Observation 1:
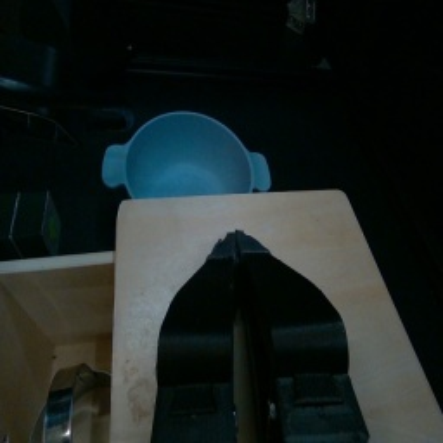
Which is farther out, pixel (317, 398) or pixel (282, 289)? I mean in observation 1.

Pixel (282, 289)

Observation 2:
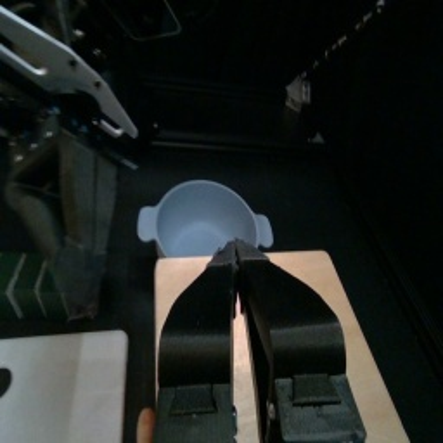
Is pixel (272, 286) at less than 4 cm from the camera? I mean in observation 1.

Nope

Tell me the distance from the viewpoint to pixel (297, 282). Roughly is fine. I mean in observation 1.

Roughly 9 cm

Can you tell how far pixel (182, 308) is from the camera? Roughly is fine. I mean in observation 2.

Roughly 8 cm

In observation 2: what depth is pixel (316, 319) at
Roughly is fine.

Roughly 8 cm

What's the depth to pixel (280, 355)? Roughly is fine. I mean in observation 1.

Roughly 7 cm

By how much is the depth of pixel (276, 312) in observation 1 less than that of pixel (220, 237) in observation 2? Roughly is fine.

31 cm

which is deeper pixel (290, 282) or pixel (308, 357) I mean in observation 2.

Pixel (290, 282)

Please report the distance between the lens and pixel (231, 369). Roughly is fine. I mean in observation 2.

Roughly 7 cm

